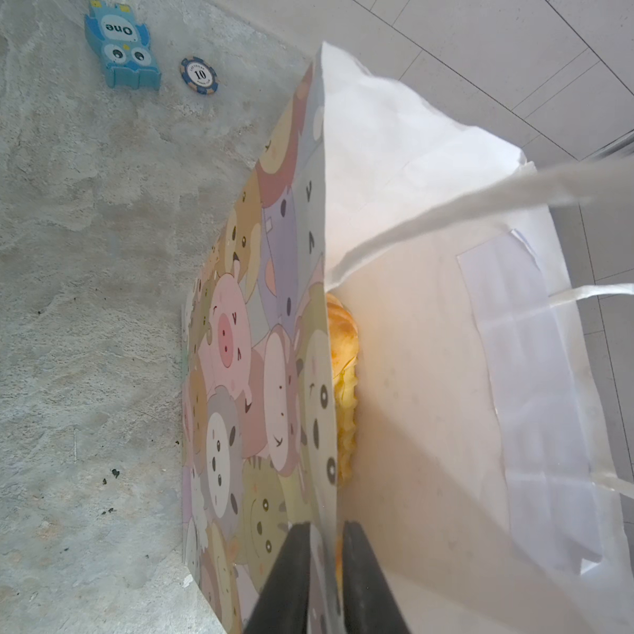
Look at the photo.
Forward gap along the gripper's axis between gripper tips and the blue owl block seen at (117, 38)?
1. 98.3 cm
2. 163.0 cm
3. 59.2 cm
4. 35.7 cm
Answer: 4.
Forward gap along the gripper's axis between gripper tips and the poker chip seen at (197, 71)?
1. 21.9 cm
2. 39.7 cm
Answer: 2.
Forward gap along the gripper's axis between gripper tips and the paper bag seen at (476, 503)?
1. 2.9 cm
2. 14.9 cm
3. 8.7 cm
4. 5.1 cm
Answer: 3.
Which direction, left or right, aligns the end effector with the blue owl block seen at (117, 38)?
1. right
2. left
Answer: 2.
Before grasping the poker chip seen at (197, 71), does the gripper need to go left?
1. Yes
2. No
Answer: 1.
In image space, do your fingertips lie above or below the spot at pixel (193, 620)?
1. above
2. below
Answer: 1.
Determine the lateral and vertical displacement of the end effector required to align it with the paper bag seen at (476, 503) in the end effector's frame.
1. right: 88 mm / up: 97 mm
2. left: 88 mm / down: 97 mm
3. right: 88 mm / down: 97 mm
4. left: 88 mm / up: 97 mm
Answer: 3.
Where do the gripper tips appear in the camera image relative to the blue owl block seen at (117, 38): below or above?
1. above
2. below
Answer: 2.
